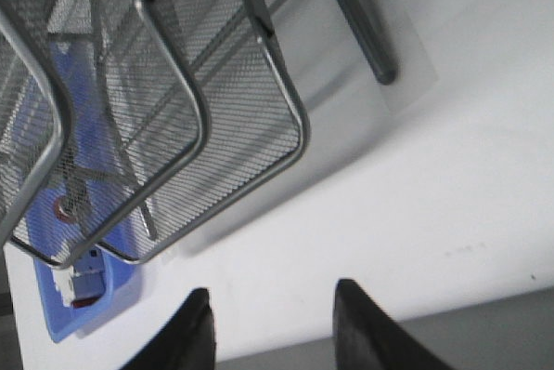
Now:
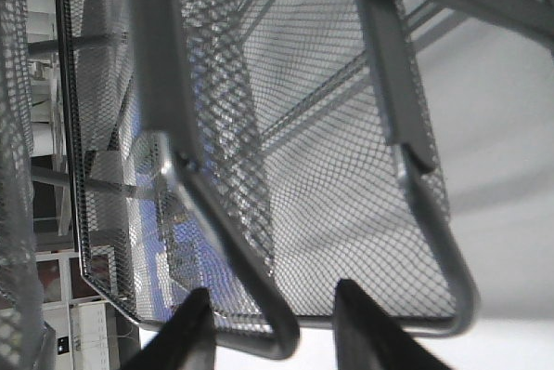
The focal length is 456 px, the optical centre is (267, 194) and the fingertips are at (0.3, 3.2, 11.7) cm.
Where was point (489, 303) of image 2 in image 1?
[323, 167]
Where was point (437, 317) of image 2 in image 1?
[290, 152]
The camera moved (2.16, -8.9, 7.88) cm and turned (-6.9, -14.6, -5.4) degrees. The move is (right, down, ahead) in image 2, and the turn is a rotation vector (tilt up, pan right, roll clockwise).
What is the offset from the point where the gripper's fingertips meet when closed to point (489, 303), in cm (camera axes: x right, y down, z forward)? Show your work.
Same point in image 1: (323, 167)
Lens distortion: small
With the camera's turn undone = (323, 167) rotated by (6.9, 14.6, 5.4) degrees = (455, 119)
Shift in y = 119 - 303 = -184 px
Pixels from centre = 119 - 194 = -75 px
Depth = (focal length * move down - pixels from centre * move ahead) / shift = (456 * (-8.9) - (-75) * 7.88) / (-184) = (-4058.4 - (-591)) / (-184) = -3467.4 / (-184) = 18.8 cm
Right of the camera ~ 9.1 cm
Down from the camera ~ 4.4 cm
Offset = (right, down, depth) - fingertips = (9.1, 4.4, 18.8) - (0.3, 3.2, 11.7) = (8.8, 1.2, 7.1) cm
If I closed now, would that point be between the fingertips? no
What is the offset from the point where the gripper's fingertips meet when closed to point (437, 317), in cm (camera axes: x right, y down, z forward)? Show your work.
Same point in image 1: (290, 152)
Lens distortion: small
With the camera's turn undone = (290, 152) rotated by (6.9, 14.6, 5.4) degrees = (419, 100)
Shift in y = 100 - 317 = -217 px
Pixels from centre = 100 - 194 = -94 px
Depth = (focal length * move down - pixels from centre * move ahead) / shift = (456 * (-8.9) - (-94) * 7.88) / (-217) = (-4058.4 - (-740.72)) / (-217) = -3317.68 / (-217) = 15.3 cm
Right of the camera = (x - centre x) * depth / focal length = (437 - 267) * 15.3 / 456 = 5.7 cm
Down from the camera = (y - centre y) * depth / focal length = (317 - 194) * 15.3 / 456 = 4.1 cm
Offset = (right, down, depth) - fingertips = (5.7, 4.1, 15.3) - (0.3, 3.2, 11.7) = (5.4, 0.9, 3.6) cm
If I closed now, would that point be between the fingertips? no
